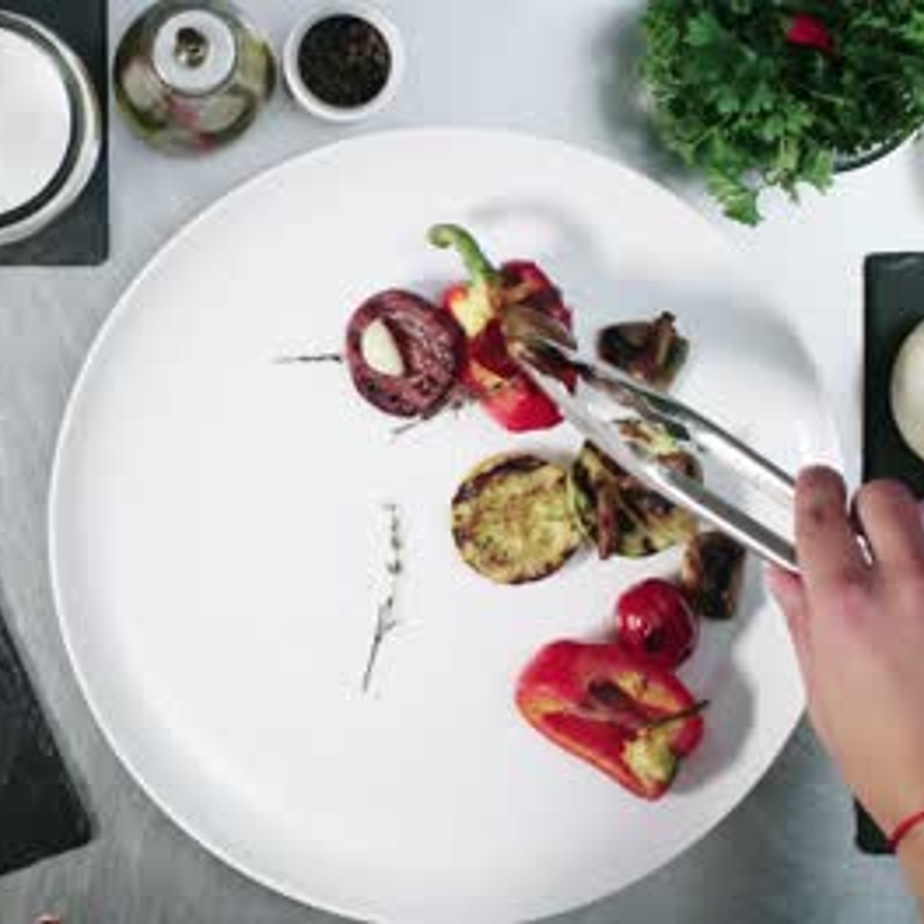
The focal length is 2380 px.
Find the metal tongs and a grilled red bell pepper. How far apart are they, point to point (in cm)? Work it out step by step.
Metal tongs: at (663, 414), depth ≈ 89.3 cm
Grilled red bell pepper: at (488, 334), depth ≈ 91.7 cm
Gap across the image ≈ 7.0 cm
Depth gap = 91.7 - 89.3 = 2.4 cm
Total distance = sqrt(gap across the image^2 + depth gap^2) = sqrt(7.0^2 + 2.4^2) = 7.4 cm
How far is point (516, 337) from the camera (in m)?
0.908
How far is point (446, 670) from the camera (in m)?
0.948
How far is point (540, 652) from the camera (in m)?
0.945
